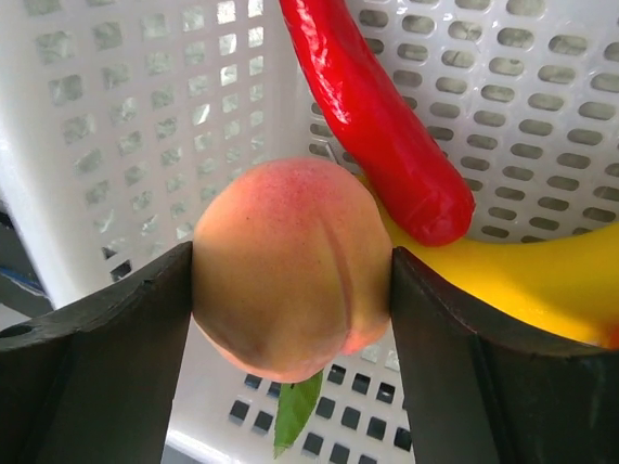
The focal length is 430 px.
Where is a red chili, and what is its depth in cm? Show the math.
Location: (426, 197)
Edge pixels: (324, 114), (388, 77)
Size in pixels = sqrt((388 - 324)**2 + (114 - 77)**2) = 74 px
True size ~ 2.5 cm
Depth = focal length * true size / size in pixels = 430 * 2.5 / 74 = 14.5 cm
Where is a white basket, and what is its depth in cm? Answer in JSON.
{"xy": [126, 76], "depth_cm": 11.2}
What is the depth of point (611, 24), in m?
0.127
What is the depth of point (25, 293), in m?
0.382
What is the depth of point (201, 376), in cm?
17.2
